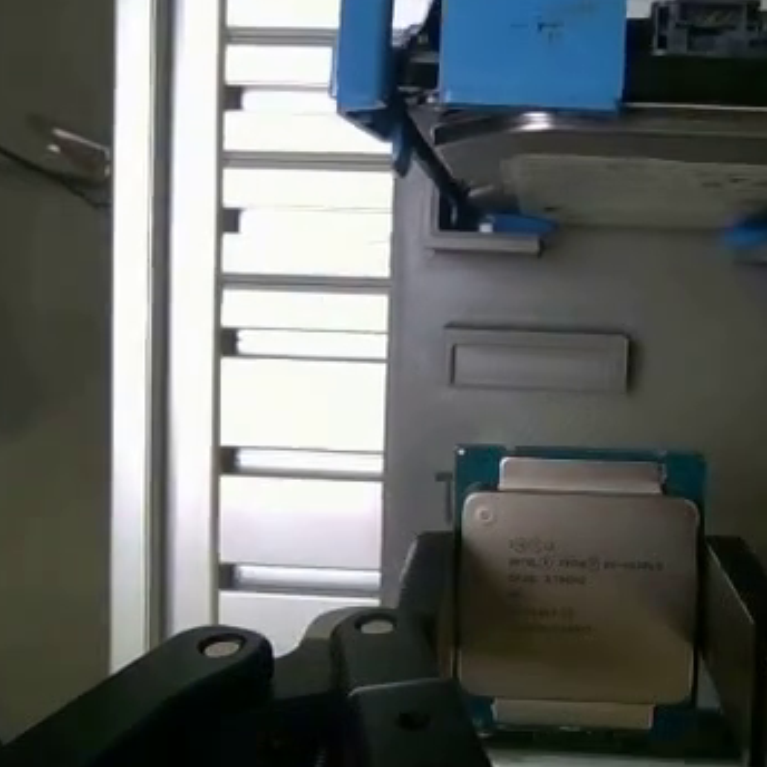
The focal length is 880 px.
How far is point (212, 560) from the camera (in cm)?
29.5
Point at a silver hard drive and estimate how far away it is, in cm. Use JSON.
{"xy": [754, 148], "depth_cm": 14.0}
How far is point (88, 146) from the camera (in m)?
1.086
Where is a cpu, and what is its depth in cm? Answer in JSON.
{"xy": [578, 596], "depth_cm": 14.0}
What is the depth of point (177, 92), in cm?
29.1
